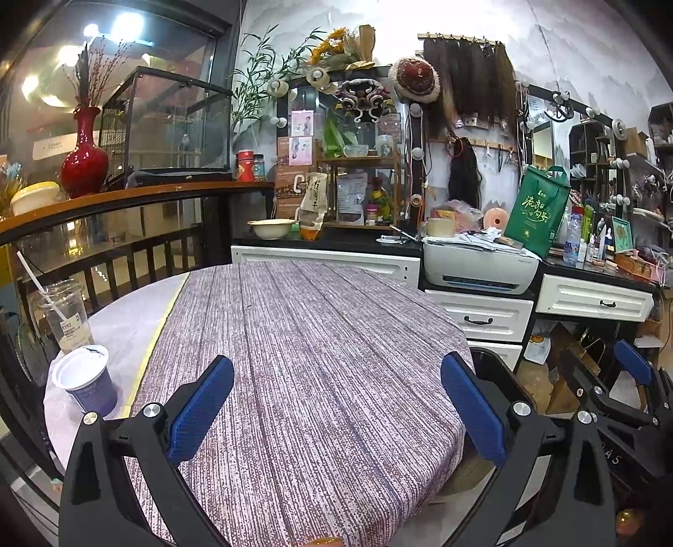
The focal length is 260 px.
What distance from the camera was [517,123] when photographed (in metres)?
0.805

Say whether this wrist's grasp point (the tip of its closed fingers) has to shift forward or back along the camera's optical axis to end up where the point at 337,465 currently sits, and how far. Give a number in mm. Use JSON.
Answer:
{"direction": "forward", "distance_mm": 49}

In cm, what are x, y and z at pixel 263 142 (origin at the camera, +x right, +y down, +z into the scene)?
(-42.9, -81.7, 130.8)

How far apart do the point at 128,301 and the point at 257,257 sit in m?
0.604

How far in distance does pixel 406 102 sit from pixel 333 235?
2.369 ft

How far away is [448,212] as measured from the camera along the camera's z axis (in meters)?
0.913

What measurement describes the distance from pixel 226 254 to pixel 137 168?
2.961 feet

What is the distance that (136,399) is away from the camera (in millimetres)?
219

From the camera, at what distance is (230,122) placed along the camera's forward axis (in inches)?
41.81

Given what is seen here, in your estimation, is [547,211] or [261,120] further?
[261,120]

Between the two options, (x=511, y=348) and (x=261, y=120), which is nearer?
(x=511, y=348)

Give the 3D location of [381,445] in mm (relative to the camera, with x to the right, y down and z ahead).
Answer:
(40, 149, 200)

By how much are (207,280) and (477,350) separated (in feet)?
2.457

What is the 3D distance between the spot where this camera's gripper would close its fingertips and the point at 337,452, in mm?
133

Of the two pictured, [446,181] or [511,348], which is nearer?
[511,348]

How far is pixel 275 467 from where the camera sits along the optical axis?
0.175 meters

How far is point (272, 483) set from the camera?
159mm

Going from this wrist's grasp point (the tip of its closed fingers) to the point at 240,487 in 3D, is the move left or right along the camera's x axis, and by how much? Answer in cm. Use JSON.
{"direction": "left", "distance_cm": 7.8}

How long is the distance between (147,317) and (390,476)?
1.663 feet

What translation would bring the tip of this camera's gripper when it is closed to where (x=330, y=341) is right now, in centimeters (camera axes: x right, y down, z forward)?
(-1.0, 5.3, 24.6)

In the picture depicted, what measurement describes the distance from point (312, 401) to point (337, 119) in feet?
3.865

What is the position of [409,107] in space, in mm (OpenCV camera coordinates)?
(327, -787, 941)

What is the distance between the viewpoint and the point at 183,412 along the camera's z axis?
67 mm

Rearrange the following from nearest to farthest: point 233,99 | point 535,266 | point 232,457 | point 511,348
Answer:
point 232,457
point 535,266
point 511,348
point 233,99

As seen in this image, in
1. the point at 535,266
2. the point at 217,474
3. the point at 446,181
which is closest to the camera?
the point at 217,474

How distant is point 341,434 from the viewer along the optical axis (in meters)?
0.214

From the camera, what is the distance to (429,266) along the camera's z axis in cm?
81.9
